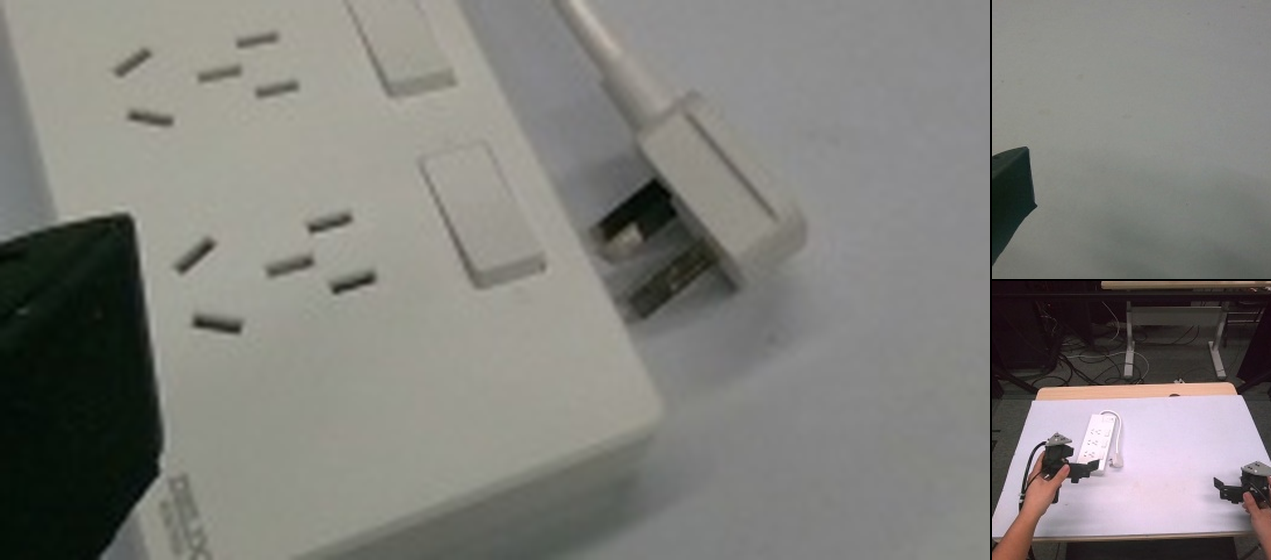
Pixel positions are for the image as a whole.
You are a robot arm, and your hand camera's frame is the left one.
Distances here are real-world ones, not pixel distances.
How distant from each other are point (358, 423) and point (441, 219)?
0.041 metres

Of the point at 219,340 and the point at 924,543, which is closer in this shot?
the point at 219,340

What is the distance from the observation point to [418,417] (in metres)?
0.173

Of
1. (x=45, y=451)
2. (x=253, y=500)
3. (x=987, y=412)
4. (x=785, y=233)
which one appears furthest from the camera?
(x=987, y=412)

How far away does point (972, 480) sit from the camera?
20.5 centimetres

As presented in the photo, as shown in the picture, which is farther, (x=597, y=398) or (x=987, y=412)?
(x=987, y=412)

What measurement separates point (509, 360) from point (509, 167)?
0.132ft

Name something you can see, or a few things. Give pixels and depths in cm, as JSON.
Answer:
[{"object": "white plastic strip", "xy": [292, 147], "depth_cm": 19.6}]

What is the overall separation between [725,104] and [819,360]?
0.067 m

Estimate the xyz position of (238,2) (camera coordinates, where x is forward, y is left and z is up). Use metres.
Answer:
(0.211, 0.050, 0.055)

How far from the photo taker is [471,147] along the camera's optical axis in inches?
7.85

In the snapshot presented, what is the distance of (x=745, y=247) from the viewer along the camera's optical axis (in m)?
0.189

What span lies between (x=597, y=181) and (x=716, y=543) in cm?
8.3

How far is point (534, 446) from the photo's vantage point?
0.566 feet

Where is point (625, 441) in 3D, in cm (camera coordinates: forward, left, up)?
(17.6, -2.2, -2.7)

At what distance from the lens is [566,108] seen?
24.1 centimetres

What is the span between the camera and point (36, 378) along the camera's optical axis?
0.078 metres

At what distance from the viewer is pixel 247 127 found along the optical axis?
0.647ft
